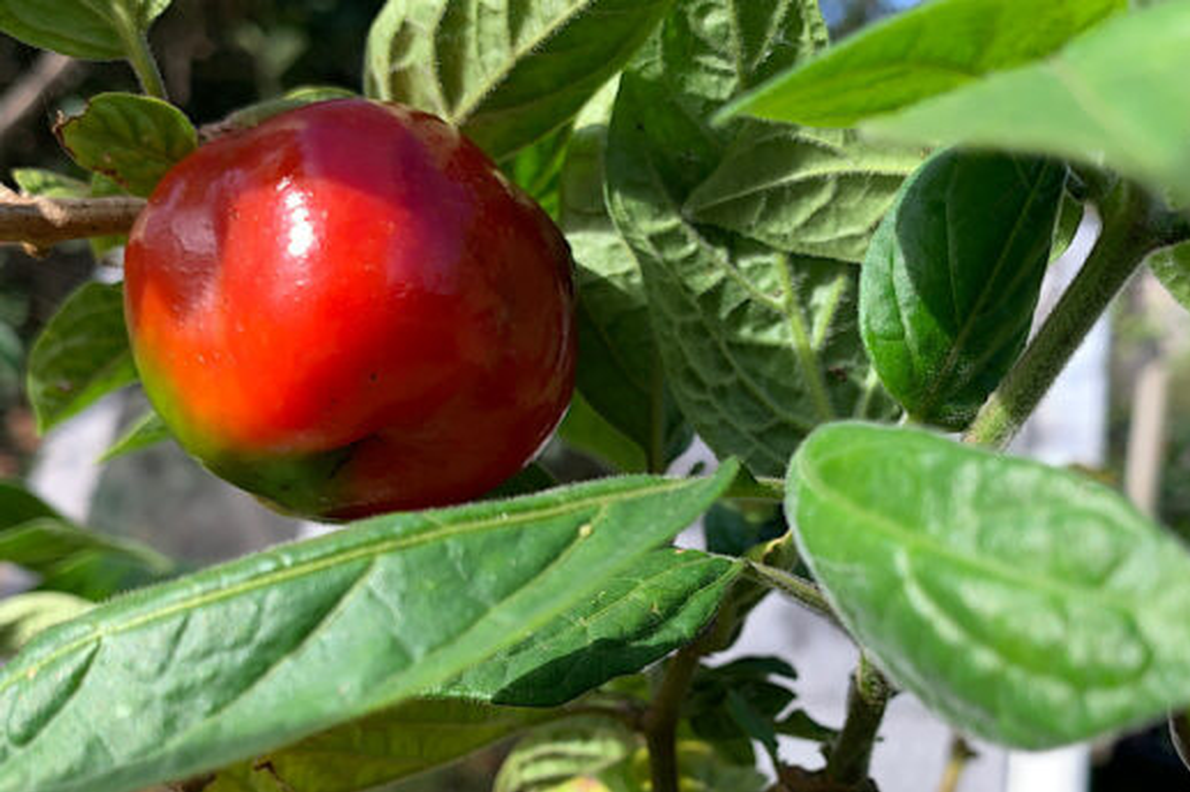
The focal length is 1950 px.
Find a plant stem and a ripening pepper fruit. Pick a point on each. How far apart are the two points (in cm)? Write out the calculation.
Plant stem: at (1080, 307), depth ≈ 17.7 cm
Ripening pepper fruit: at (351, 311), depth ≈ 18.3 cm
Offset in the image plane ≈ 6.8 cm
Depth offset = 18.3 - 17.7 = 0.6 cm
Straight-line distance = √(offset in the image plane² + depth offset²) = √(6.8² + 0.6²) = 6.8 cm
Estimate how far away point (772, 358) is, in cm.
21.9
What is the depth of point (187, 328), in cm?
18.9
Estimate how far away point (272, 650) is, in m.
0.146
